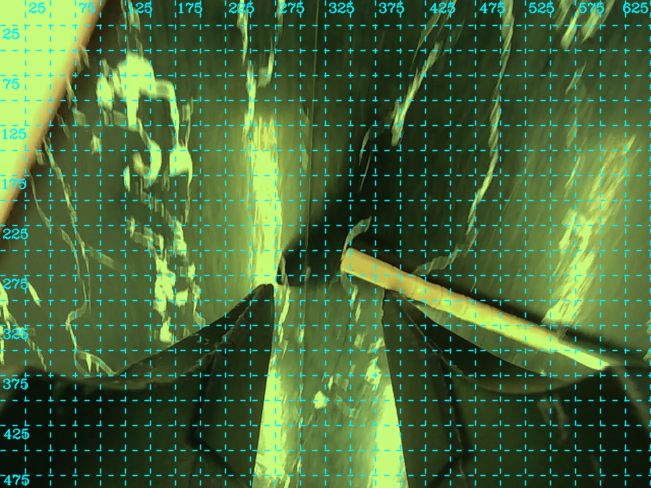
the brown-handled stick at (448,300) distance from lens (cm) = 14.5
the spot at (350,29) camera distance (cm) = 11.8
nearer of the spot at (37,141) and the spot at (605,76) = spot at (605,76)
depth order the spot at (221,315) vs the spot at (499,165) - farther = spot at (221,315)
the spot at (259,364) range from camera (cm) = 12.3
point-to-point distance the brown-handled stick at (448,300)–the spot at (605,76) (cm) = 8.3
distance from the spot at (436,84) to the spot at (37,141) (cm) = 14.7
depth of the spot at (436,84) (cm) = 11.9
